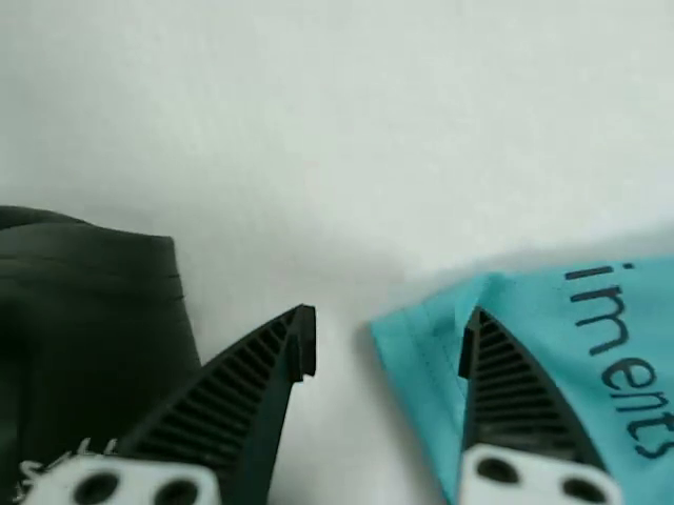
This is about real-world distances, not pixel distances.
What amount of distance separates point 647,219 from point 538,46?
0.186ft

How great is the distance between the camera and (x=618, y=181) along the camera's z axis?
13.1 centimetres

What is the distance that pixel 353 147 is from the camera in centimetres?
13.5

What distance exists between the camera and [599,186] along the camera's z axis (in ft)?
0.433

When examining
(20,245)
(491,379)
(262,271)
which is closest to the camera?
(491,379)

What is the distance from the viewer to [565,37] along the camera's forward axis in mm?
123

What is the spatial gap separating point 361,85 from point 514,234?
0.061m

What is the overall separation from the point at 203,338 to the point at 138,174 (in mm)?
56

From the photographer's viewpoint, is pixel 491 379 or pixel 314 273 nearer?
pixel 491 379

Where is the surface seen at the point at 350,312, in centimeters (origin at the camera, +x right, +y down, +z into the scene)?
(0.4, 1.9, 14.9)

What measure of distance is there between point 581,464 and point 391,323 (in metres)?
0.074

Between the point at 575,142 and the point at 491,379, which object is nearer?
the point at 491,379

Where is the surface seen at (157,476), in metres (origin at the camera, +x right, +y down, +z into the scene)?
(-0.027, 0.034, 0.072)

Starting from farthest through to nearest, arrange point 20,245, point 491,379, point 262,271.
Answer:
point 262,271
point 20,245
point 491,379

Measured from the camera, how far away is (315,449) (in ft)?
0.540

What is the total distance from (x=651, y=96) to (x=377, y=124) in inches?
2.82

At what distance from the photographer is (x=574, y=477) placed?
0.073 metres

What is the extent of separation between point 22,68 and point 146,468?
0.124 m

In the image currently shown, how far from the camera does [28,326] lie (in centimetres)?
11.8

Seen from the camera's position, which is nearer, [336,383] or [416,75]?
[416,75]

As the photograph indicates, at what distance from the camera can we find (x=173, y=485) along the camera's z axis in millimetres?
72

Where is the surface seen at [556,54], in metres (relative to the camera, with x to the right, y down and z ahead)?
(0.057, -0.052, 0.124)

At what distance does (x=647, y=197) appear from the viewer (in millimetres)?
132
